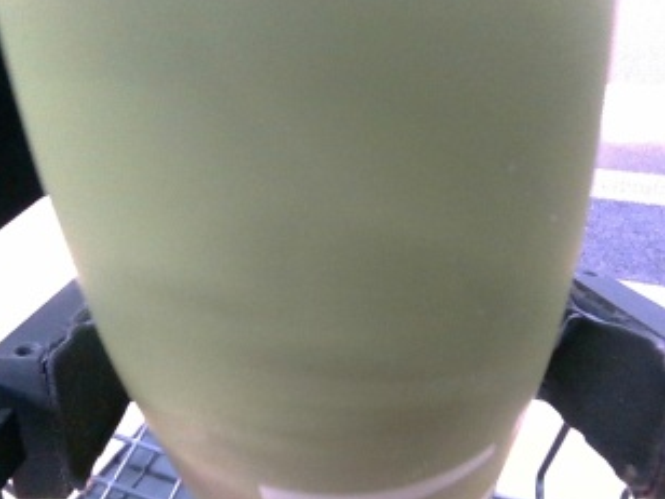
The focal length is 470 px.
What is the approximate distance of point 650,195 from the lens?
1450 mm

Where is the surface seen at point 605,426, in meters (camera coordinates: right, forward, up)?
(0.043, 0.078, -0.028)

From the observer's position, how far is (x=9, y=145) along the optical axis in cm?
98.9

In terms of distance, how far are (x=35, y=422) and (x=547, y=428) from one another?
0.244 metres

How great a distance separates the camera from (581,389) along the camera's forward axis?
81 millimetres

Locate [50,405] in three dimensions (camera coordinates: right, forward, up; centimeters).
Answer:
(-4.1, 6.4, -2.2)

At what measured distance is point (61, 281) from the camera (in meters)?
0.352

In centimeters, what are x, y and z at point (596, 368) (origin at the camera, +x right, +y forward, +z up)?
(4.2, 7.8, -1.9)

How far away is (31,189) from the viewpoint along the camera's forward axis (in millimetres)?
1057

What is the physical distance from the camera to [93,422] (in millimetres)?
74

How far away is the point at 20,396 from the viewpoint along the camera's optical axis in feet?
0.207

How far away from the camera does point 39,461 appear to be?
0.221 ft

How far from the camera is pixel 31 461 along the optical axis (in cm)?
6.7
